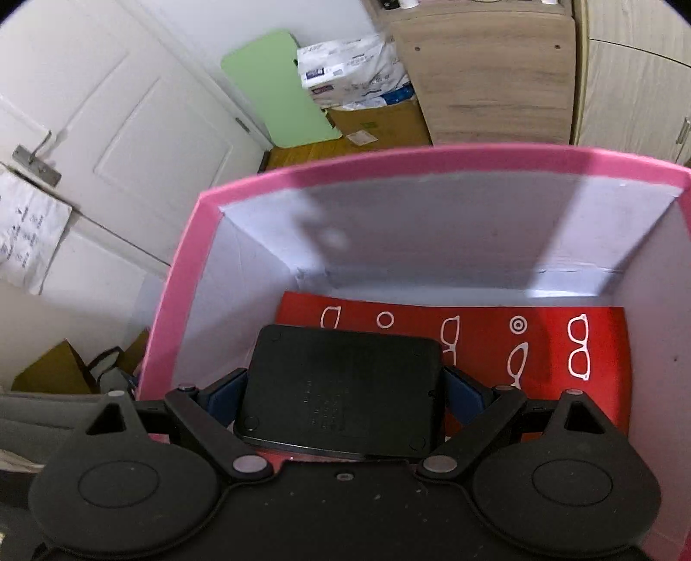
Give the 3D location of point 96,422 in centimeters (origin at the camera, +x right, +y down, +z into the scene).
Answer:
(-6.5, 3.3, 6.1)

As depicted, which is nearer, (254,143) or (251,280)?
(251,280)

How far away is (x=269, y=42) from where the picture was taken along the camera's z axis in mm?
917

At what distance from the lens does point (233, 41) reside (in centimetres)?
93.7

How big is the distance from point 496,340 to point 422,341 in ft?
0.148

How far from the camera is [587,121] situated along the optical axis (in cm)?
58.0

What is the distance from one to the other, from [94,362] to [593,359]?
45.57 inches

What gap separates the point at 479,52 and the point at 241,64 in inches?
38.16

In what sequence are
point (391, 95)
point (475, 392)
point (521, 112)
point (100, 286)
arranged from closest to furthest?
point (475, 392) → point (521, 112) → point (100, 286) → point (391, 95)

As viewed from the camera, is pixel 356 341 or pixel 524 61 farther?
pixel 524 61

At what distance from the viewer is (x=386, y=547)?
37mm

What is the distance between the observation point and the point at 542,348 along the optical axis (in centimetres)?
12.7

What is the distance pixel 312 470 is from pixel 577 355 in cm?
13.4

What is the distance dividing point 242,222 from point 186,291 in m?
0.040

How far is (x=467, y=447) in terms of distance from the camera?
2.36 inches

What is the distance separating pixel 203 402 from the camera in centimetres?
9.2

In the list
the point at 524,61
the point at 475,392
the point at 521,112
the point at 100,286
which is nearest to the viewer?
the point at 475,392

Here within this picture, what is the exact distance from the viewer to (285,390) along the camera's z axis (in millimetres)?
112

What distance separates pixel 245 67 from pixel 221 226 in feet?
4.426

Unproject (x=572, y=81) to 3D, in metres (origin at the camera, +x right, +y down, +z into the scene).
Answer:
(0.583, -0.543, 0.507)

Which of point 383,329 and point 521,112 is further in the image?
point 521,112

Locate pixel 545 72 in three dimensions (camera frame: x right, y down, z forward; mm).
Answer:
(506, -558, 526)

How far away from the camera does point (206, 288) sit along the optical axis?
12.6cm
